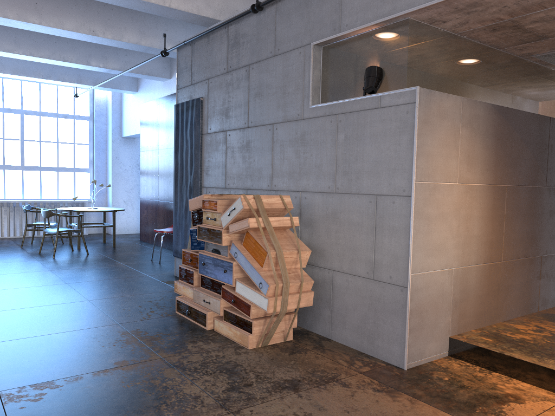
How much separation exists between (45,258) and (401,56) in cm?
721

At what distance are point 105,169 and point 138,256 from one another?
181 inches

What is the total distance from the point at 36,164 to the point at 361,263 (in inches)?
407

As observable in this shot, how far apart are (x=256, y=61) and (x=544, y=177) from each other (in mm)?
3243

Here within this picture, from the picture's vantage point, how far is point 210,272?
4.63 m

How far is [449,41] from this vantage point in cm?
404

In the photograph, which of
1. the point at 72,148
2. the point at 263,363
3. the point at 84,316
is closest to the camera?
the point at 263,363

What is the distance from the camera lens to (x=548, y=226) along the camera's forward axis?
4929mm

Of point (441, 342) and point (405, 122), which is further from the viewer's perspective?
point (441, 342)

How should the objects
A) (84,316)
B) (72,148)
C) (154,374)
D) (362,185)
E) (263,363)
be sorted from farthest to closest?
1. (72,148)
2. (84,316)
3. (362,185)
4. (263,363)
5. (154,374)

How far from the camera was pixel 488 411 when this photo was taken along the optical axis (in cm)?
302

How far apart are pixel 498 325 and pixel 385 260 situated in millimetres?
1412

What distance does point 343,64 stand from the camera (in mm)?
4319

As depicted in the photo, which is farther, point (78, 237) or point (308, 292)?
point (78, 237)

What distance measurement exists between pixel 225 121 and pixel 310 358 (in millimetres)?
3196

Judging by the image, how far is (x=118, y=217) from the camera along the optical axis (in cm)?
1239

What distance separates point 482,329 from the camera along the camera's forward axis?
4240mm

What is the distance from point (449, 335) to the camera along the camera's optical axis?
401 cm

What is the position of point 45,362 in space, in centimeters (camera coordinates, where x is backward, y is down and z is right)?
(-364, 109, -191)

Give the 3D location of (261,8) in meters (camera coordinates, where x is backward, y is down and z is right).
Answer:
(-5.04, -2.21, -0.38)

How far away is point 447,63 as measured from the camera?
405 centimetres

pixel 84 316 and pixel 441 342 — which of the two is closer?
pixel 441 342

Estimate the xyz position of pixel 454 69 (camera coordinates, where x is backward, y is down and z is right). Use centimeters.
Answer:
(-411, -128, 134)
